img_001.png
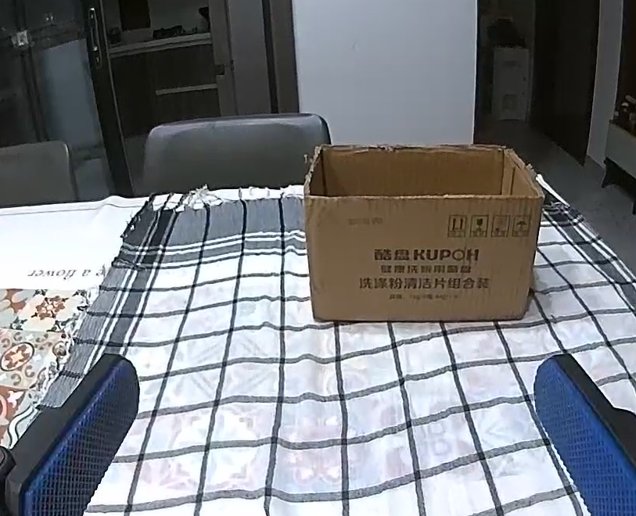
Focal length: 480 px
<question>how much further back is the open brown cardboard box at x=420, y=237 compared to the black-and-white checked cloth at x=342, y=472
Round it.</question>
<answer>0.1 metres</answer>
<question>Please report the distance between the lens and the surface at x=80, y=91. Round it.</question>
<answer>1.6 metres</answer>
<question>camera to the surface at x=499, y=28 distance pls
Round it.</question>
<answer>3.2 metres</answer>
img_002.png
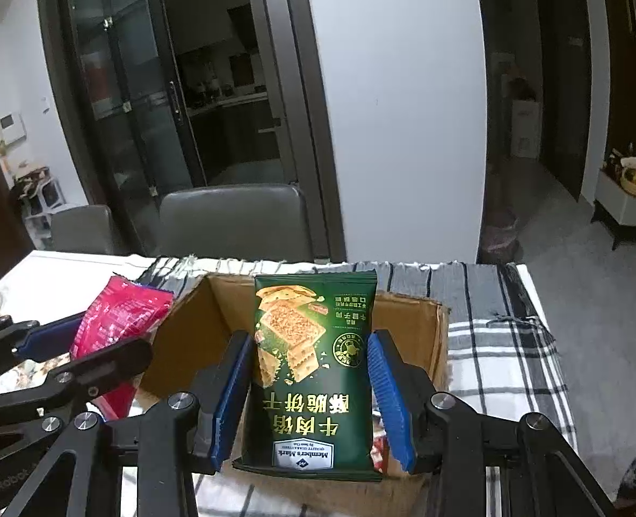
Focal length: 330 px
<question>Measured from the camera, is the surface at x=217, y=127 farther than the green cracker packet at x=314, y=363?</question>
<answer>yes</answer>
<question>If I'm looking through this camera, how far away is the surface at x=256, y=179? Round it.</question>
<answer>3.1 metres</answer>
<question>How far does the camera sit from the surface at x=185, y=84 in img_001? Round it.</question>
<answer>3.3 metres</answer>
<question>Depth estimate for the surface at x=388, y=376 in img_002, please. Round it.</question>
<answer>0.1 metres</answer>
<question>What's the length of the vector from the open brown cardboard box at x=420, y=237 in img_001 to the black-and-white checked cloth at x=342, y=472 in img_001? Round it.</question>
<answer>0.2 metres</answer>
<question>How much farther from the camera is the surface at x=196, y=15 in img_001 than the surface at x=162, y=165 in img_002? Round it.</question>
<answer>1.8 metres</answer>
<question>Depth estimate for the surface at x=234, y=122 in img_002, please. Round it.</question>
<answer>3.2 metres</answer>
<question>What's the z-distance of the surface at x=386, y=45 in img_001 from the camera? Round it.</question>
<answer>1.4 metres</answer>
